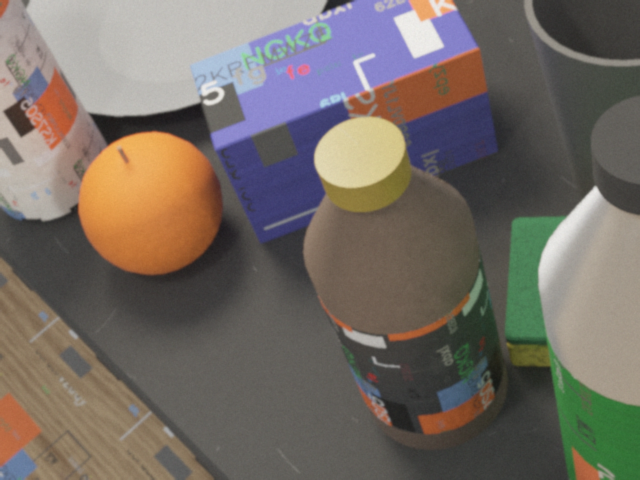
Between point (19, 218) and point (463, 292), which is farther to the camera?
point (19, 218)

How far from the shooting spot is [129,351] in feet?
1.754

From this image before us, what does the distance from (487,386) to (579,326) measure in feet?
0.442

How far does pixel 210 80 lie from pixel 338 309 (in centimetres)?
17.6

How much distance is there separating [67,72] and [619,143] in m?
0.436

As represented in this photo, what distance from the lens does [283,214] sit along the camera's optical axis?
0.542m

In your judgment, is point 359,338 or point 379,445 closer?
point 359,338

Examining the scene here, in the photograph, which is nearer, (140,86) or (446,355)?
(446,355)

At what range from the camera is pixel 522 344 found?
462 mm

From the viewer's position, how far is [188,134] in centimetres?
61.3

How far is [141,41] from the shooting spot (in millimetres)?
664

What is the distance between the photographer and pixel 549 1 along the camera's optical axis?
1.536 feet

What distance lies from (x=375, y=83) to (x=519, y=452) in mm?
173

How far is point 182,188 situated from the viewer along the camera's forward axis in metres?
0.516

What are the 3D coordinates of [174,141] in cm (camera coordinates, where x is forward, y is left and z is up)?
(53.2, 7.0, 4.7)

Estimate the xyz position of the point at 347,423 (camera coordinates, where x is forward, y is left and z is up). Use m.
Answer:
(0.483, -0.012, -0.080)

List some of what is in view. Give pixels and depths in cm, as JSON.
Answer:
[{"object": "box", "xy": [338, 83], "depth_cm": 50.3}]

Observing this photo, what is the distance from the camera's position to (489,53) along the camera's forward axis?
59.4cm
